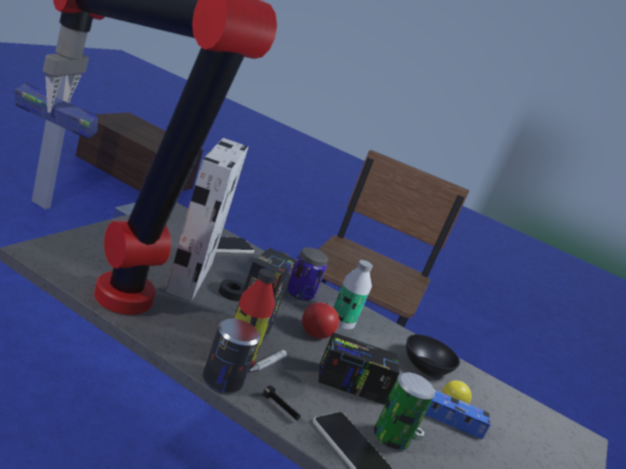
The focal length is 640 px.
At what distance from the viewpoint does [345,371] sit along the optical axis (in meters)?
1.197

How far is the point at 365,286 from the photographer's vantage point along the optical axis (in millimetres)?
1400

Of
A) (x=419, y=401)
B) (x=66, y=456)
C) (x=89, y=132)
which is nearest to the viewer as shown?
(x=419, y=401)

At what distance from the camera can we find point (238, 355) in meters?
1.050

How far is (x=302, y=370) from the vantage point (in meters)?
1.227

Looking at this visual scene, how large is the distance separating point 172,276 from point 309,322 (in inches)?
11.74

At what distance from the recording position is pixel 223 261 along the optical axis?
5.022ft

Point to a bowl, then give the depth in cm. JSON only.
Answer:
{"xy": [431, 355], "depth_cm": 143.7}

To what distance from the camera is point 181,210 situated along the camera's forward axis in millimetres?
1716

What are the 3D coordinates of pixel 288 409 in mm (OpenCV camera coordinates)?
(-42, 299, 1083)

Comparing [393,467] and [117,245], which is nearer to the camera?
[393,467]

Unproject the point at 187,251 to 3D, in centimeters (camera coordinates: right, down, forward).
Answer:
(-25.3, 3.5, 127.5)

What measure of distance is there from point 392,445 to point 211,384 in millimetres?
325

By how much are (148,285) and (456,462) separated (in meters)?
0.660

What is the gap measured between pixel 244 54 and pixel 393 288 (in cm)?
156.2

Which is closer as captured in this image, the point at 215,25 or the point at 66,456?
the point at 215,25

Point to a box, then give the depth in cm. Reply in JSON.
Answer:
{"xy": [58, 111], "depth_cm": 142.0}

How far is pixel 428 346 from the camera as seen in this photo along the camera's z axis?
1442 mm

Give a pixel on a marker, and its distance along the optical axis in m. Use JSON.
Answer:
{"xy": [268, 360], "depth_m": 1.194}

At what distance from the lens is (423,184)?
99.69 inches
